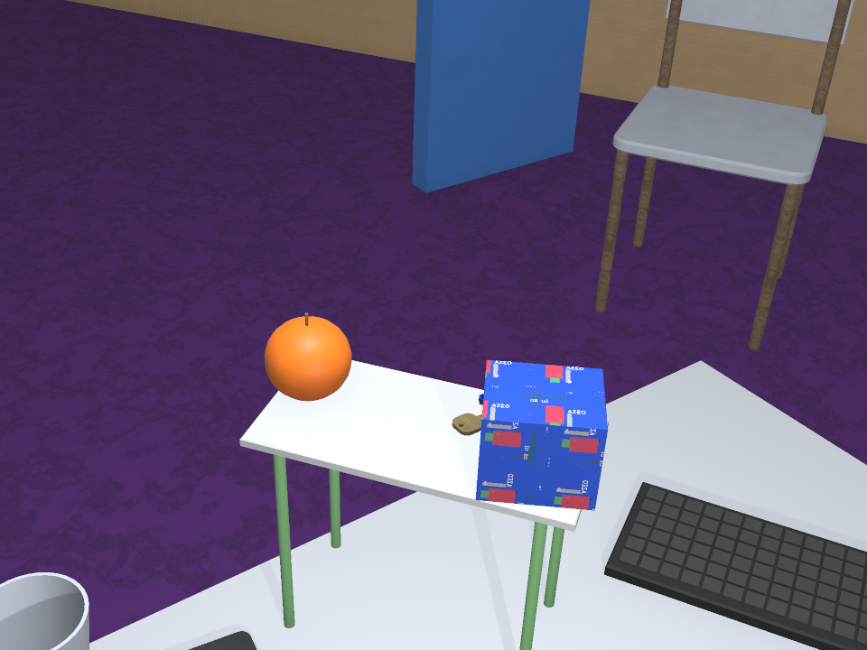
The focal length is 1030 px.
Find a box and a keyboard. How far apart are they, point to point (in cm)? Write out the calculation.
Box: at (542, 435), depth: about 69.0 cm
Keyboard: at (744, 569), depth: about 94.2 cm
Gap across the image: about 25.8 cm
Depth gap = 94.2 - 69.0 = 25.2 cm
Total distance = sqrt(gap across the image^2 + depth gap^2) = sqrt(25.8^2 + 25.2^2) = 36.1 cm
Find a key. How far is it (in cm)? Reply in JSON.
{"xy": [467, 423], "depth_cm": 79.5}
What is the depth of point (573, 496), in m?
0.717
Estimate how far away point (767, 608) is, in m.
0.903
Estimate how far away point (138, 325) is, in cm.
246.1
